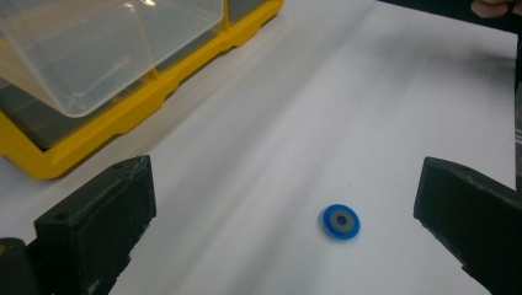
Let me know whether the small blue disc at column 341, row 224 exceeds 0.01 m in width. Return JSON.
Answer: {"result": true}
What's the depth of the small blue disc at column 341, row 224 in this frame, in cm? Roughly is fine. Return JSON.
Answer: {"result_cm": 21}
